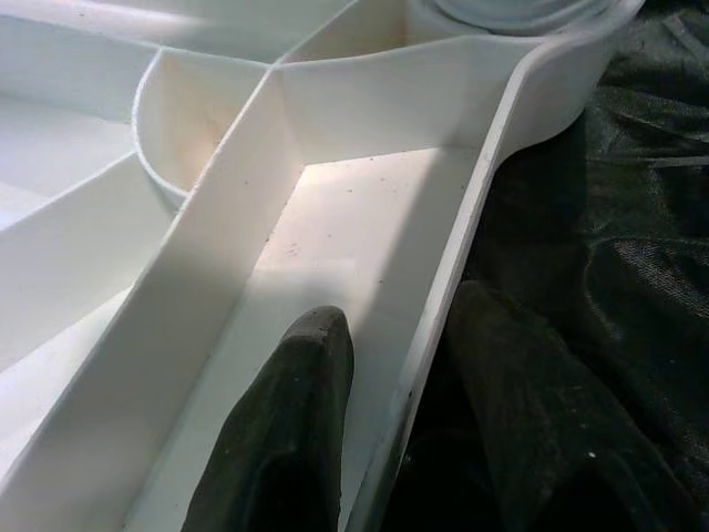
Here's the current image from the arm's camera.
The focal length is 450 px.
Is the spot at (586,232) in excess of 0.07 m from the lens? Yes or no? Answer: Yes
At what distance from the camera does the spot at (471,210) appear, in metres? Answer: 0.078 m.
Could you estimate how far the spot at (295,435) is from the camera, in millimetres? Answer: That's 60 mm.
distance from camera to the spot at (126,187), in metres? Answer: I'd say 0.113 m.
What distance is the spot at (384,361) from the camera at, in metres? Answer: Roughly 0.105 m from the viewpoint.
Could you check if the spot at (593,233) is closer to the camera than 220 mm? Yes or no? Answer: Yes
